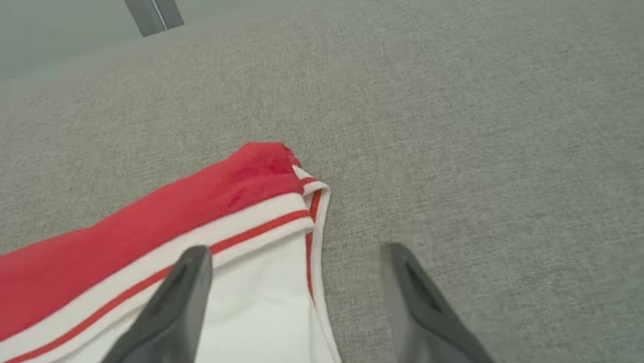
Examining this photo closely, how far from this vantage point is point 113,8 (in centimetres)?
60.4

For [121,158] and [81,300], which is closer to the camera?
[81,300]

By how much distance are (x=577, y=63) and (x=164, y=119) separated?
0.744 ft

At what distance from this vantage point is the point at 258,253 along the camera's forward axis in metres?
0.17

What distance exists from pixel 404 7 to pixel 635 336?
0.24 metres

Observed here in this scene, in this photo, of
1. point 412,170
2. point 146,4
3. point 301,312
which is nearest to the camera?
point 301,312

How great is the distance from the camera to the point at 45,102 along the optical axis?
308mm

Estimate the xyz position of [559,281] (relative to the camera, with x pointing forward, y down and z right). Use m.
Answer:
(0.152, 0.035, 0.081)

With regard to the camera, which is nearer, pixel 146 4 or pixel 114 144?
pixel 114 144

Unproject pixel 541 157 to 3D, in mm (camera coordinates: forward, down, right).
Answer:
(191, -9, 92)

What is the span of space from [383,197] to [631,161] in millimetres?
100

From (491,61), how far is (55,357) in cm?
25.4

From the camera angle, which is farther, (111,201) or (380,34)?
(380,34)

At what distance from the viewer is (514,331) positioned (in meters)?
0.14

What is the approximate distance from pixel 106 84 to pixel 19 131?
0.07m

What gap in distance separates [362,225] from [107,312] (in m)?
0.11

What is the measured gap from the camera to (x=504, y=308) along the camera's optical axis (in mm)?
148

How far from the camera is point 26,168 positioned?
0.25 m

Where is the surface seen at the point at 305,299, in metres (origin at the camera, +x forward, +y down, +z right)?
(0.158, 0.045, -0.006)

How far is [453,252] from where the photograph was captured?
0.540 feet

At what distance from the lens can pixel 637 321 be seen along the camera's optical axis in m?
0.14

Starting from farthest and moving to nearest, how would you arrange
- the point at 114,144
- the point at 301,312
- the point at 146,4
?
the point at 146,4 → the point at 114,144 → the point at 301,312

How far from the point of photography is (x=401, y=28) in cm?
28.7
